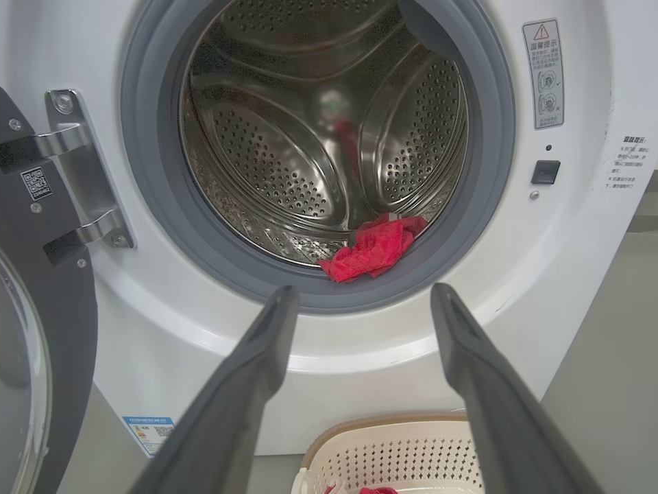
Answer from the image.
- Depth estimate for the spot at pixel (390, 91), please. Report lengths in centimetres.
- It's roughly 58.2 cm from the lens.
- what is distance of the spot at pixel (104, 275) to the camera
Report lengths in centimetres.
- Approximately 35.2 cm.
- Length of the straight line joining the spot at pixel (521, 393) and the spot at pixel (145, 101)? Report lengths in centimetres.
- Around 32.2 cm, point to point.
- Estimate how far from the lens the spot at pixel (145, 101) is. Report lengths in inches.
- It's 11.1 in away.
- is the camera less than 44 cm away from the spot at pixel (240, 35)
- Nope.
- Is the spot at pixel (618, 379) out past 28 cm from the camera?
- Yep.
